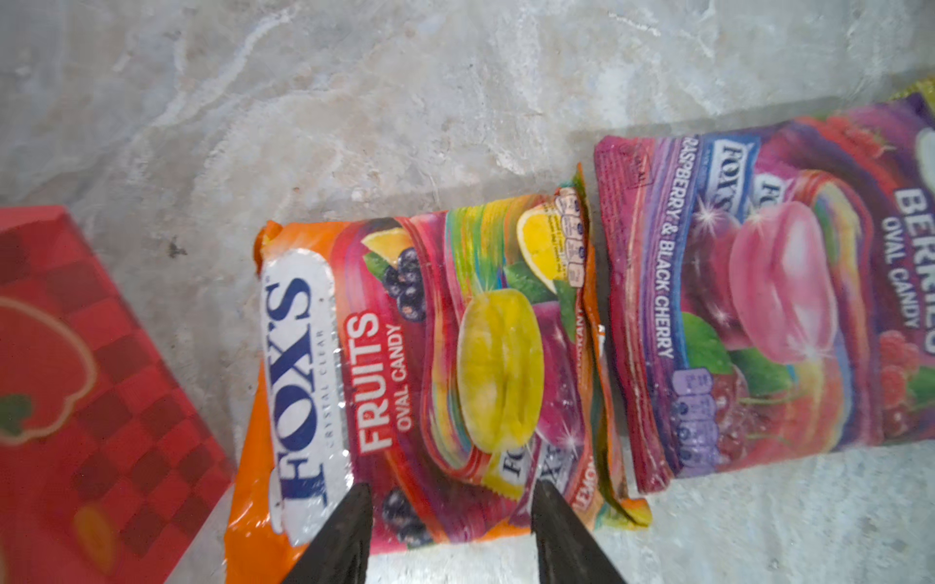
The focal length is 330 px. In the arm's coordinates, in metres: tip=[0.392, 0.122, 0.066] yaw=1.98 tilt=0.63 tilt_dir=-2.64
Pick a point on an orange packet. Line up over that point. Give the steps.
Orange packet: pixel (404, 355)
Going straight down, the gripper lands at: (450, 481)
Offset right in the image: about -0.015 m
Offset up in the image: about 0.040 m
Image right, in the arm's axes = (cos(yaw), sin(yaw)) = (cos(1.98), sin(1.98)) = (-0.398, 0.917)
Image up, in the arm's axes = (-sin(yaw), cos(yaw)) = (-0.917, -0.398)
Move = offset right * image right + offset up * image up = -0.015 * (-0.398, 0.917) + 0.040 * (-0.917, -0.398) = (-0.031, -0.030) m
Target = tip + move = (0.392, 0.122) + (-0.031, -0.030) = (0.361, 0.092) m
Distance to move = sqrt((-0.031)^2 + (-0.030)^2) = 0.043 m
Lined up to begin with (within 0.02 m)? 0.043 >= 0.02, so no
